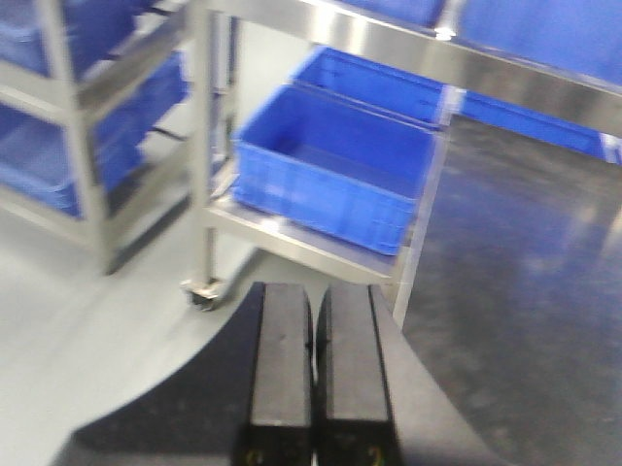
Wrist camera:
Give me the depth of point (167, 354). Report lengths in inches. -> 46.4 inches
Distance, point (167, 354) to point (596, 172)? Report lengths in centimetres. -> 98.4 centimetres
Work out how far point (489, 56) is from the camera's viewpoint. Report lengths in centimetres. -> 64.4 centimetres
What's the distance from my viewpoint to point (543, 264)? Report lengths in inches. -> 18.3 inches
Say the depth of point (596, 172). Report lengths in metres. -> 0.625 metres
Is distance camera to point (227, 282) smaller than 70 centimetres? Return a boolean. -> False
